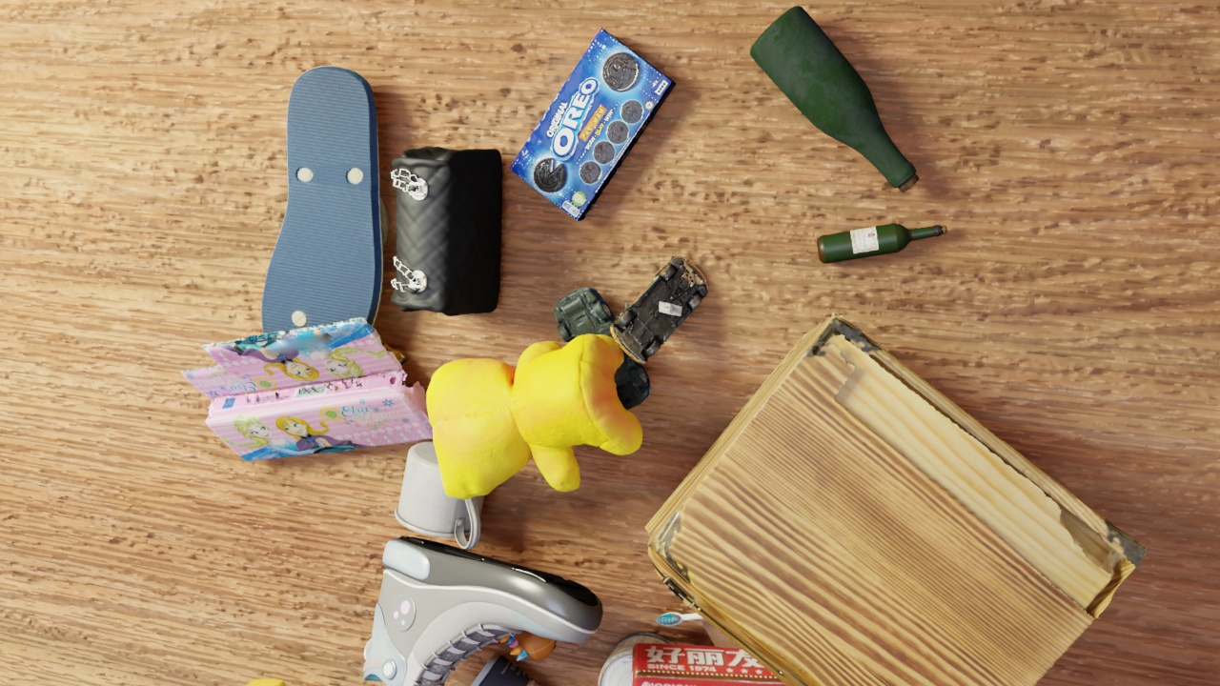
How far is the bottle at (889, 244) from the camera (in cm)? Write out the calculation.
Edge pixels: (817, 250), (947, 229)
Actual size parallel to the image plane ≈ 11.2 cm
Size in pixels = √((947 − 817)² + (250 − 229)²) = 132 px
Focal length ≈ 870 px
Depth = focal length × actual size / size in pixels = 870 × 11.2 / 132 = 73.8 cm
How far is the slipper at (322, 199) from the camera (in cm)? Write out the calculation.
Edge pixels: (349, 69), (317, 324)
Actual size parallel to the image plane ≈ 24.9 cm
Size in pixels = √((349 − 317)² + (324 − 69)²) = 257 px
Depth = focal length × actual size / size in pixels = 870 × 24.9 / 257 = 84.3 cm
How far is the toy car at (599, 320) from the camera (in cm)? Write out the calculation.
Edge pixels: (567, 294), (636, 406)
Actual size parallel to the image plane ≈ 12.2 cm
Size in pixels = √((636 − 567)² + (406 − 294)²) = 132 px
Depth = focal length × actual size / size in pixels = 870 × 12.2 / 132 = 80.4 cm
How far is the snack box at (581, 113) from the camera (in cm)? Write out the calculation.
Edge pixels: (637, 54), (541, 195)
Actual size parallel to the image plane ≈ 15.3 cm
Size in pixels = √((637 − 541)² + (195 − 54)²) = 171 px
Depth = focal length × actual size / size in pixels = 870 × 15.3 / 171 = 77.8 cm
